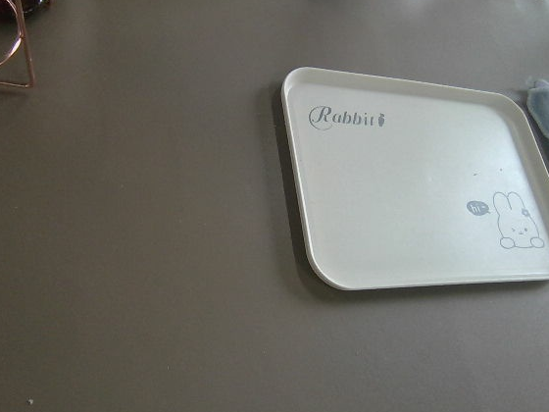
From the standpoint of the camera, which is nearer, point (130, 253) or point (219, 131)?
point (130, 253)

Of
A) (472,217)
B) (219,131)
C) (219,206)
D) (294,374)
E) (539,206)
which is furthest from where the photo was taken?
(539,206)

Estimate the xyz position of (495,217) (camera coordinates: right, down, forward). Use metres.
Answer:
(0.225, 0.012, 0.472)

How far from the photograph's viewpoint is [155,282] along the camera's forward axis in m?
0.326

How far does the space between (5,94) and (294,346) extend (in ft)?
0.958

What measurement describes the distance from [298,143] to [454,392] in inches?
9.83

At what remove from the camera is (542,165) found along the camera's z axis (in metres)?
0.520

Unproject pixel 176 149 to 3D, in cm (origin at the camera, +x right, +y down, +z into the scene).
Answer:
(-8.1, -4.7, 37.6)

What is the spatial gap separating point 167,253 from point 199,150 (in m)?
0.095

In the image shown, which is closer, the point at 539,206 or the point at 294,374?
the point at 294,374

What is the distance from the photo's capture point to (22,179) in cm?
32.3

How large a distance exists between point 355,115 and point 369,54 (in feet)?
0.297

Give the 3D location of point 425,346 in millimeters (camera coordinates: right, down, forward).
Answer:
(127, 118, 383)

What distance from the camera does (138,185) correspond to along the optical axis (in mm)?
352

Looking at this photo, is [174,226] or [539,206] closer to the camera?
[174,226]

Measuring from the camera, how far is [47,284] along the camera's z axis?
0.300 m

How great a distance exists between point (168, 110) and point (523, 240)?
0.373 meters

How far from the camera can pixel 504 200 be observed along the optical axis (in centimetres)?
48.7

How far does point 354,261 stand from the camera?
15.39 inches

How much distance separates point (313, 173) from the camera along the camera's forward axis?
0.414m

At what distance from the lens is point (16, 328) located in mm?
284

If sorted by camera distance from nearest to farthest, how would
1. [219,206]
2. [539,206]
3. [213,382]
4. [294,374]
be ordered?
[213,382] → [294,374] → [219,206] → [539,206]

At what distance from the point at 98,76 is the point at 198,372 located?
25.1 centimetres
